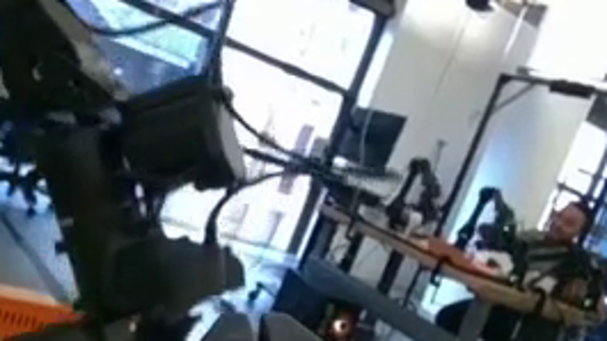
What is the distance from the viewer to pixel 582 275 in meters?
3.748

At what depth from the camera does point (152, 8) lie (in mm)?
4550

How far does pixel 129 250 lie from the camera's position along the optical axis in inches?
18.22

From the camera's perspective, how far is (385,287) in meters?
3.980

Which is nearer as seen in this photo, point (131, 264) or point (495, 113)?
point (131, 264)

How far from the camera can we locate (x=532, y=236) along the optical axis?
365.5cm

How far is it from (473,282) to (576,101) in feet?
4.976

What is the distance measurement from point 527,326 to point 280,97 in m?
2.170

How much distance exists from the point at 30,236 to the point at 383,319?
6.562 ft

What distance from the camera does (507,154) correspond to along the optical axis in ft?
14.382

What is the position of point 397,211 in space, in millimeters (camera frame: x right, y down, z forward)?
(476, 220, 4014)

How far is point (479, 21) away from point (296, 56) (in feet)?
3.707

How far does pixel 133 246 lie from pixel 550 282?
3.483m

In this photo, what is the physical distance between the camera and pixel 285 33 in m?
4.929

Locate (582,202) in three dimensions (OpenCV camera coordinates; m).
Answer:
(1.378, 0.169, 3.955)

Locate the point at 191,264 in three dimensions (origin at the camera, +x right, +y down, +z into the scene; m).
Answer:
(-0.070, 0.058, 0.453)

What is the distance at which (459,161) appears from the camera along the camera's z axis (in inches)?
179.53

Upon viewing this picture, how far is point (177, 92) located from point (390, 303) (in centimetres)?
324.4

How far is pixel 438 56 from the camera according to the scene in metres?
4.770
